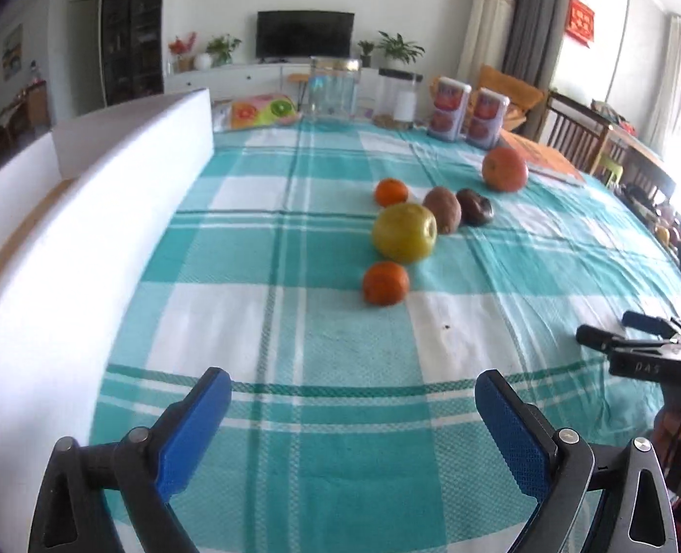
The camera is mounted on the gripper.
Given the point at column 401, row 177 and the point at column 112, row 364, return the one closer to the camera. Answer: the point at column 112, row 364
What's the depth of the point at column 188, row 48 in this frame? Use cm. A rough figure will do. Answer: about 201 centimetres
Roughly how much farther back than the point at column 189, row 445 is the point at column 240, row 236? Use cm. A rough figure will do. Answer: about 18 centimetres
Estimate the camera's range to the point at column 219, row 432. Use cm. A rough figure will do. Answer: about 14 centimetres
What's the camera depth reading for the point at column 340, row 338? Use cm. A rough figure will do. Answer: about 19 centimetres
In the actual world, the point at column 219, row 432 is how far from the point at column 401, row 177? Use cm. A rough figure will do. Answer: about 34 centimetres
